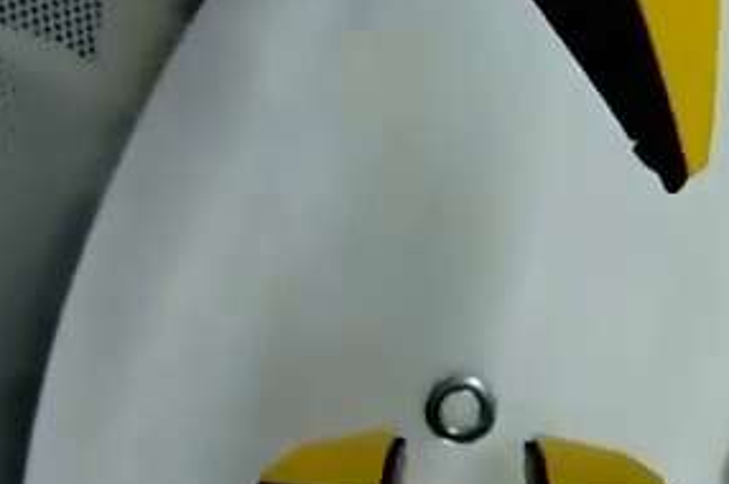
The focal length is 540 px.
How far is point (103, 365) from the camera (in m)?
0.143
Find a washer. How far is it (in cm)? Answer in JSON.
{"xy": [460, 406], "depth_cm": 14.2}
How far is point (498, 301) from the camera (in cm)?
14.9
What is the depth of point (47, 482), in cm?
13.2
